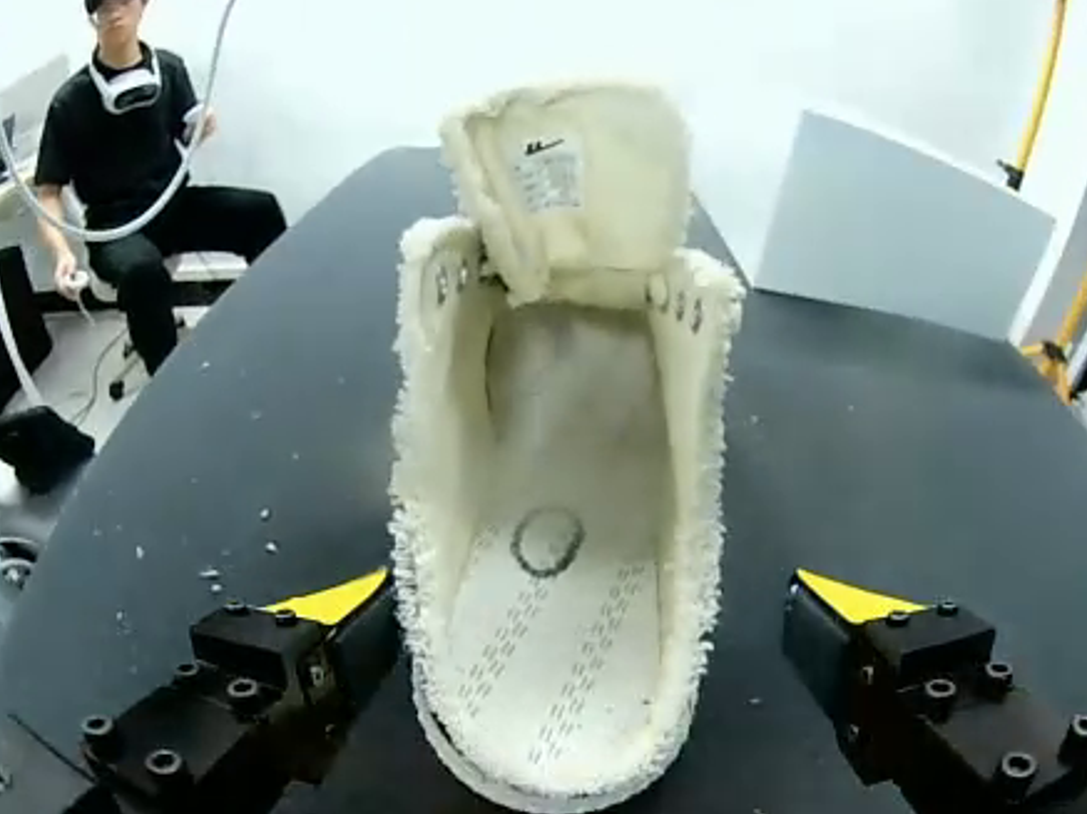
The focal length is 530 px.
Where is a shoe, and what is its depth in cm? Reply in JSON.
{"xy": [570, 606], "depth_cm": 14.7}
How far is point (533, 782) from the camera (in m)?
0.085
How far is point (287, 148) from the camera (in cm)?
122.9
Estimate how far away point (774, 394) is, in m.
0.274
